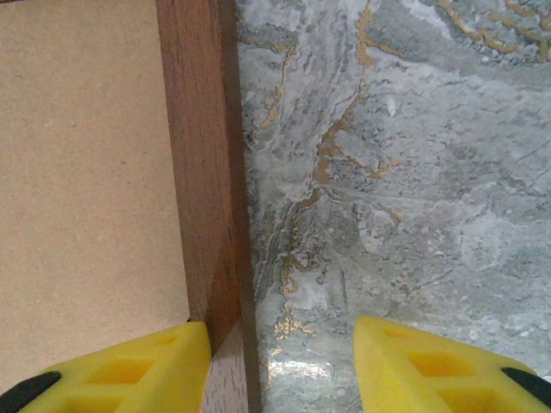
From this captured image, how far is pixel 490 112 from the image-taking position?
8.5 cm

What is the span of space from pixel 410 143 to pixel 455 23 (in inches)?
1.20

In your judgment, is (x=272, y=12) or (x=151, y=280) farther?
(x=151, y=280)

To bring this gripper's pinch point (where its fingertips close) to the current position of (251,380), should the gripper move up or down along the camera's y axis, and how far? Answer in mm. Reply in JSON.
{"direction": "down", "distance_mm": 19}

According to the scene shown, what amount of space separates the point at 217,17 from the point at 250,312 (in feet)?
0.264

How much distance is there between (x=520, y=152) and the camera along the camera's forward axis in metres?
0.086

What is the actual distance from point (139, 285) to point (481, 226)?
10.5 cm

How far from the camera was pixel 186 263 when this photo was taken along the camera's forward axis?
0.099 m

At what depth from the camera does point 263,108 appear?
9.3cm

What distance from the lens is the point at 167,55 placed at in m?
0.084

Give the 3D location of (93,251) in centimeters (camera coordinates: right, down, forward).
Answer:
(-6.0, 1.5, 10.9)

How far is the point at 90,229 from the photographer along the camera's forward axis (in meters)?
0.107

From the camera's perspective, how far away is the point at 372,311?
0.331 ft

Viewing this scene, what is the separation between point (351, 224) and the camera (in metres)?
0.096

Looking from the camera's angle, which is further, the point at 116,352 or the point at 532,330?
the point at 532,330

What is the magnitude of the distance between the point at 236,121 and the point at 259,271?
4.5 cm

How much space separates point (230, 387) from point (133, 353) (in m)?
0.044

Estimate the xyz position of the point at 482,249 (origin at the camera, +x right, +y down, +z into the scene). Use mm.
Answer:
(57, 12, 93)

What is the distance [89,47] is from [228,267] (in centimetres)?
7.4

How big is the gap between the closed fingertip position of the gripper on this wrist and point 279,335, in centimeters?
1.5

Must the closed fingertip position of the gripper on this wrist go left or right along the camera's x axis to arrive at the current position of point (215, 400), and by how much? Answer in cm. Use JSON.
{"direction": "left", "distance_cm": 2.1}

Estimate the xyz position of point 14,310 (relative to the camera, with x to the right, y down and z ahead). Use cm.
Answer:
(-9.4, 3.7, 11.9)

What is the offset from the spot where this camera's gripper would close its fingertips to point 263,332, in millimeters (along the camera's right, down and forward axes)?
(-5, 5, 14)

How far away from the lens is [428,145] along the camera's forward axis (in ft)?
0.292
